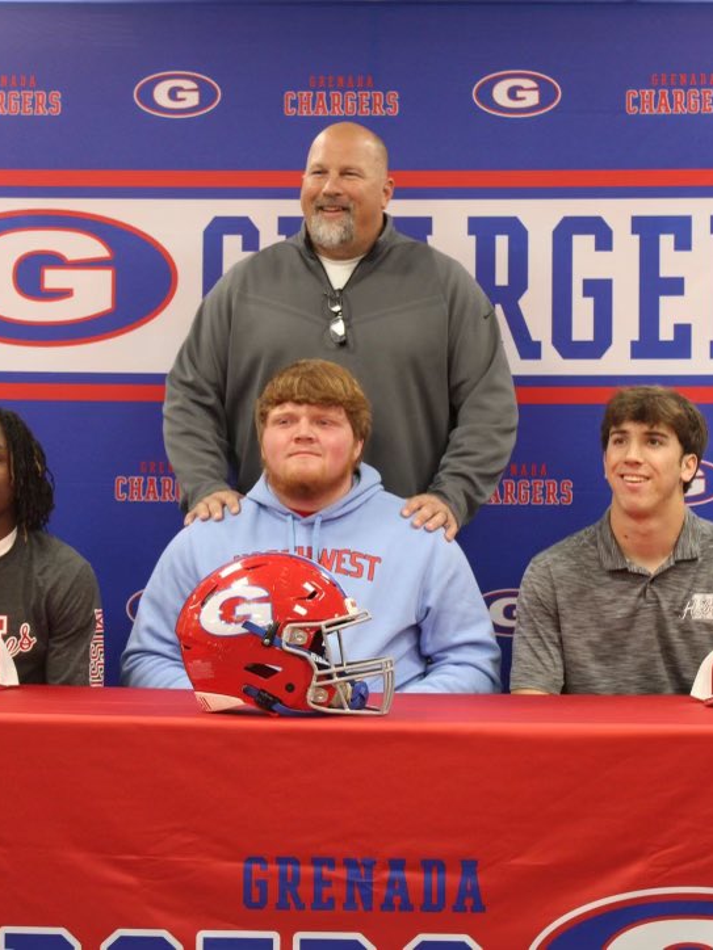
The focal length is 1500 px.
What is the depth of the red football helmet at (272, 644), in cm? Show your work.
Opposite edges: (182, 661), (393, 662)
Actual size ≈ 30.0 cm
Apparent size = √((393 − 182)² + (662 − 661)²) = 211 px
Distance from the camera = focal length × actual size ÷ apparent size = 1500 × 30.0 ÷ 211 = 213.3 cm
